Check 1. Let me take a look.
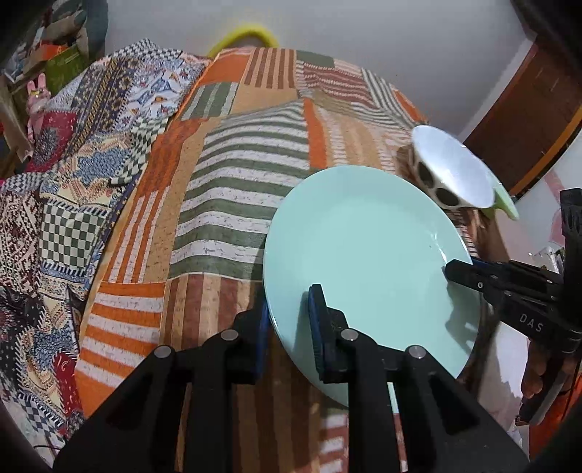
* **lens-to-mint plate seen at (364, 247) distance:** 6.4 in
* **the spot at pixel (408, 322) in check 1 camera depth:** 5.6 in
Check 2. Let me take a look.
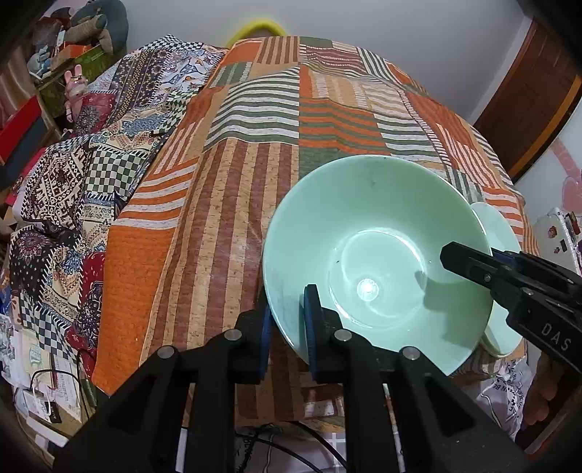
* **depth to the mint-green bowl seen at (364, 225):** 6.4 in
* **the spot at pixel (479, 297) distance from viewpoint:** 4.3 in
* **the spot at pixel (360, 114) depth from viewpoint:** 11.3 in
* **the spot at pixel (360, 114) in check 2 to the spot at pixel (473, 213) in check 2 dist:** 9.2 in
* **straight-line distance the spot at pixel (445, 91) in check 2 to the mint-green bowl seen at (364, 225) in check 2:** 86.1 in
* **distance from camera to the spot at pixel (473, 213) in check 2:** 4.8 in
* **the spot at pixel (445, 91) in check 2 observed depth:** 52.8 in
